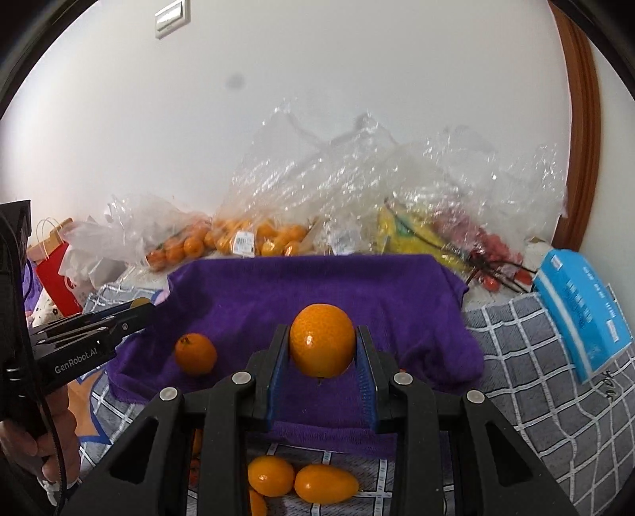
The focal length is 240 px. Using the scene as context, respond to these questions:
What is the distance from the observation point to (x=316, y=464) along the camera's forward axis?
12.9cm

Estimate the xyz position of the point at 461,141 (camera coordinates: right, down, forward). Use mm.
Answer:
(140, -129, 191)

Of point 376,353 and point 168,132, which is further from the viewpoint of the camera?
point 168,132

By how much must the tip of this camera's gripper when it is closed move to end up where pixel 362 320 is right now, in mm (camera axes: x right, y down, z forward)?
(41, 16, 122)

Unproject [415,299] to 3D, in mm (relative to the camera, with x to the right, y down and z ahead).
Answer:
(104, 33, 257)

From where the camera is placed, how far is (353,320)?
252mm

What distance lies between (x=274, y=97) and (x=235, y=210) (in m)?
0.20

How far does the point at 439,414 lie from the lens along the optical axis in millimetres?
62

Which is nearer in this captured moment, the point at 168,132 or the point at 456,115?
the point at 456,115

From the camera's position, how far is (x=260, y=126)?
1.147ft

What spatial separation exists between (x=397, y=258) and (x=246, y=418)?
0.826ft

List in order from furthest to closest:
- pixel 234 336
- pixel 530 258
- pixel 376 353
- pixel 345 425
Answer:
1. pixel 530 258
2. pixel 234 336
3. pixel 345 425
4. pixel 376 353

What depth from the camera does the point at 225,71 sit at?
290mm

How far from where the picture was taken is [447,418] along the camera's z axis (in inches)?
2.43

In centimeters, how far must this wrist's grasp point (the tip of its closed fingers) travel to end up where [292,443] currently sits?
9.3

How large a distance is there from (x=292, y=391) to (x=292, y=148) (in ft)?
1.01

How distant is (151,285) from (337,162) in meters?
0.37

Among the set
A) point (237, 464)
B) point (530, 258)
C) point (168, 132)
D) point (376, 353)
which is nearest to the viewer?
point (237, 464)

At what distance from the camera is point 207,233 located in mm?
427

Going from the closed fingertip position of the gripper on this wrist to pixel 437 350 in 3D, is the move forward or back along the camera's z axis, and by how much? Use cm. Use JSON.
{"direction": "forward", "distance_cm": 6.6}

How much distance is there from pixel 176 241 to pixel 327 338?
40.9 cm

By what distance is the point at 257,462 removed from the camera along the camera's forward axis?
4.98 inches

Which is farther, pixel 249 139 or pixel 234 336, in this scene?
pixel 249 139

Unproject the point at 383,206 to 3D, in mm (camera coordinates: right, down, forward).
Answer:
(84, -86, 317)

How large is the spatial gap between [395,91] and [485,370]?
1.272 feet

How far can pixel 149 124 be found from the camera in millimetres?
346

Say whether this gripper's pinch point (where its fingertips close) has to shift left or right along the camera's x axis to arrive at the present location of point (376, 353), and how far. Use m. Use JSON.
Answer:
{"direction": "right", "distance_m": 0.021}
